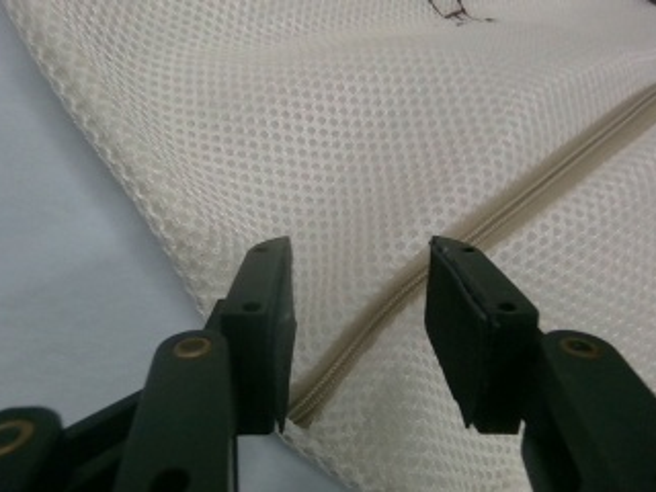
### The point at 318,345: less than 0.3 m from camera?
Yes

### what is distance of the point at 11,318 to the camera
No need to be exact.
0.12 m

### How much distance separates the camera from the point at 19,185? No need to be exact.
0.13 m

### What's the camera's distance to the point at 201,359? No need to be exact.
0.07 m

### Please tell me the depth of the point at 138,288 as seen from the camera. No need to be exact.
0.13 m

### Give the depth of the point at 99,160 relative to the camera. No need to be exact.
0.14 m

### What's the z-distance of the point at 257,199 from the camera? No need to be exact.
0.15 m

